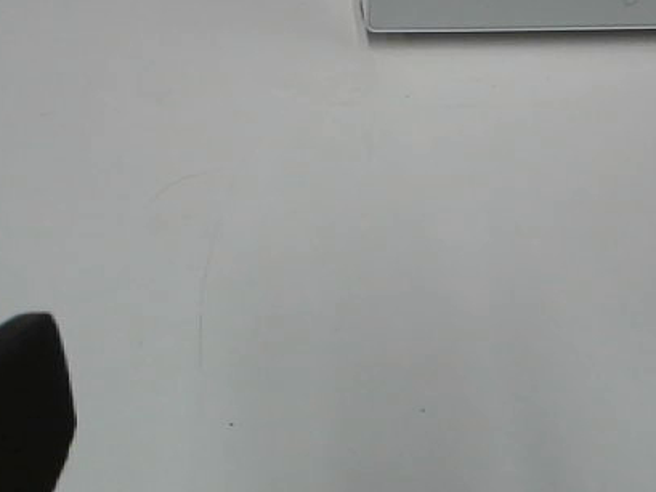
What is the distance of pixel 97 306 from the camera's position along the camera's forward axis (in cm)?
42.2

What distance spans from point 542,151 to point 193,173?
8.34 inches

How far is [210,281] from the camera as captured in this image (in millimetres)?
429

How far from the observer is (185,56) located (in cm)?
52.7

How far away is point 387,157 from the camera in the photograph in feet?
1.562

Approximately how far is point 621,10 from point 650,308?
21.1 cm

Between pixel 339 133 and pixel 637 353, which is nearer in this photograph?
pixel 637 353

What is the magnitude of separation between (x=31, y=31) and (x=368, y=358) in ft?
1.080

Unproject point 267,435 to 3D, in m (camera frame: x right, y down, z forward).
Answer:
(-0.028, 0.088, 0.383)

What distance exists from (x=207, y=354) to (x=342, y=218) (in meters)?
0.107

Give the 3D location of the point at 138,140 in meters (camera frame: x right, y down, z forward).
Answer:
(-0.114, -0.064, 0.485)

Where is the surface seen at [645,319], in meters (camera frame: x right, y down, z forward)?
(0.167, 0.039, 0.412)

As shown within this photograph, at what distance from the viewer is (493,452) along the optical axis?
37.5 centimetres

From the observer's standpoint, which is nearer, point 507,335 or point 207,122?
point 507,335

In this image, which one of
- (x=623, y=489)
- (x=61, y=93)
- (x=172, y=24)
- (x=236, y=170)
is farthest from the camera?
(x=172, y=24)

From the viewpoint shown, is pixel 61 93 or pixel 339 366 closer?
pixel 339 366

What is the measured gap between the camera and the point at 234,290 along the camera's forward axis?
42.6 cm

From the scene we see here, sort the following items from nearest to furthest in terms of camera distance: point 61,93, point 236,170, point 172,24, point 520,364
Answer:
point 520,364 → point 236,170 → point 61,93 → point 172,24

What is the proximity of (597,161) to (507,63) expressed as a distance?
0.097 metres

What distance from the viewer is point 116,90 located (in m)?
0.509

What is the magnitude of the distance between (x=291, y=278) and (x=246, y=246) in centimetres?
3.3

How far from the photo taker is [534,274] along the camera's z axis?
428 millimetres

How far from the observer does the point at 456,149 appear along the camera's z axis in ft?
1.571
